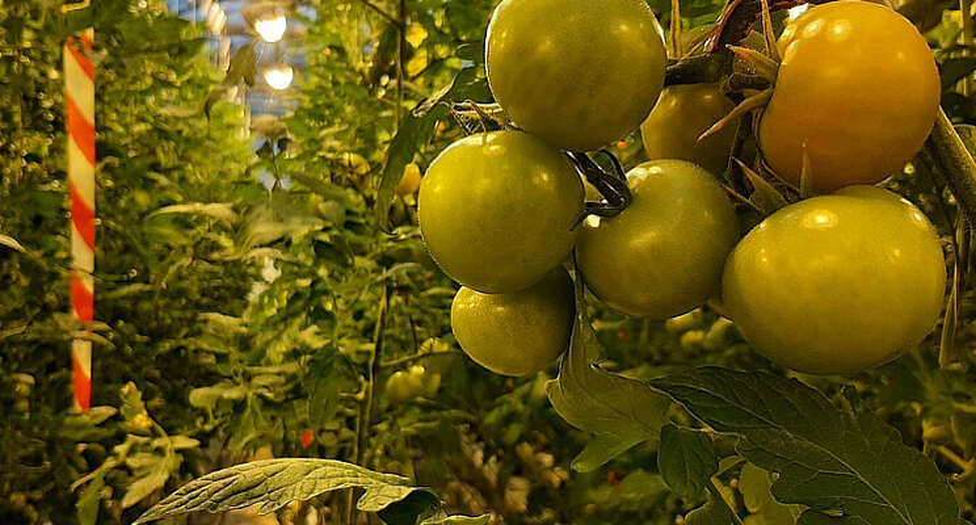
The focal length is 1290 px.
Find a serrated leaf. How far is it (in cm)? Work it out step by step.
Position in the image: (601, 398)
Endpoints: (577, 274), (625, 450)
Apparent size = √((625 − 577)² + (450 − 274)²) = 182 px
Actual size ≈ 6.5 cm
Distance = focal length × actual size / apparent size = 1290 × 6.5 / 182 = 46.1 cm
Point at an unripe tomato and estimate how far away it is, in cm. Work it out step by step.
Position in the image: (836, 281)
Endpoints: (728, 307), (941, 257)
Apparent size = √((941 − 728)² + (307 − 257)²) = 219 px
Actual size ≈ 6.8 cm
Distance = focal length × actual size / apparent size = 1290 × 6.8 / 219 = 40.1 cm
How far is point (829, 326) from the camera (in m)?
0.400
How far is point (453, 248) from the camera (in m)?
0.437
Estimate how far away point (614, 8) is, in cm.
41.9
